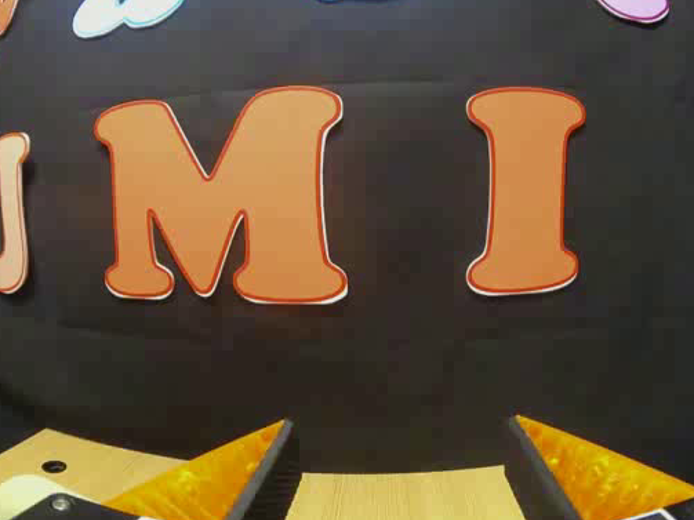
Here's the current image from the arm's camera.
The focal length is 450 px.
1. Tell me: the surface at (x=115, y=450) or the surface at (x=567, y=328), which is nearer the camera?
the surface at (x=567, y=328)
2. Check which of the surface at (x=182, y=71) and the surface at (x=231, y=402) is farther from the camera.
the surface at (x=231, y=402)
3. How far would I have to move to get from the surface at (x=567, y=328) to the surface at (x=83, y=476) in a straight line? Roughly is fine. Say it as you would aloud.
eighty-six centimetres
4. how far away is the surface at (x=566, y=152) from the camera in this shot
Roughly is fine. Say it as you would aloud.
fifty-one centimetres
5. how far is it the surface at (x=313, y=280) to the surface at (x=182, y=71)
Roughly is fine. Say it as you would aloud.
thirty-seven centimetres
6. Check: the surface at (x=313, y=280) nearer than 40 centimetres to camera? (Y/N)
N
